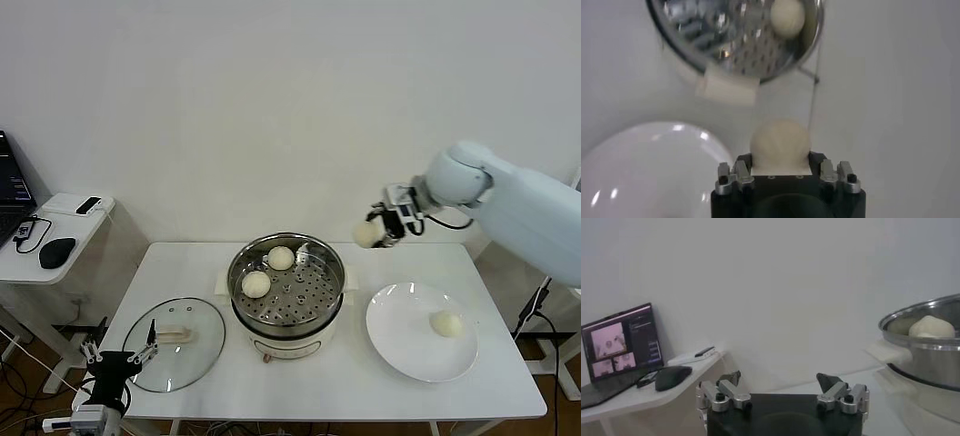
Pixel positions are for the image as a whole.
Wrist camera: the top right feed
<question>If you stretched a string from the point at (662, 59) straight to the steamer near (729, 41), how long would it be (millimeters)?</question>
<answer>183 millimetres</answer>
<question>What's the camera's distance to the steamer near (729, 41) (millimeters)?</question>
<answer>349 millimetres</answer>
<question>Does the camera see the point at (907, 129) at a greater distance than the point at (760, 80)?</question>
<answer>yes</answer>
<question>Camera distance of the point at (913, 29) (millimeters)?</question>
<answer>867 millimetres</answer>
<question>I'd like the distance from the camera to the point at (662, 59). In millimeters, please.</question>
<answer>427 millimetres</answer>
